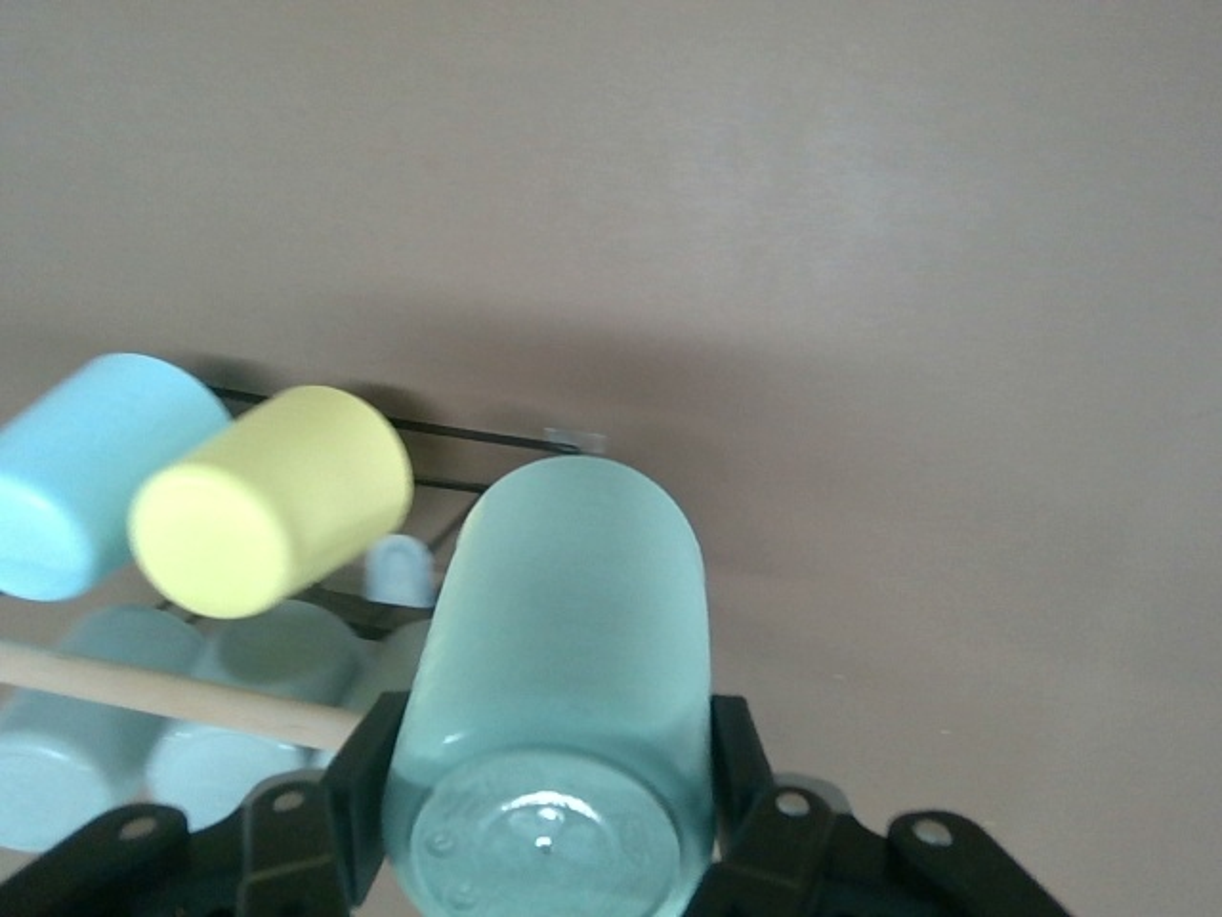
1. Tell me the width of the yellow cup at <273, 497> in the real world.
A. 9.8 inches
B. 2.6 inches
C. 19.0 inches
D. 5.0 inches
B
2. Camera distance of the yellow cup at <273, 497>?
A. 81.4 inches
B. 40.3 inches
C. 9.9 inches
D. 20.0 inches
C
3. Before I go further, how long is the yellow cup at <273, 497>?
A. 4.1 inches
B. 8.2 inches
A
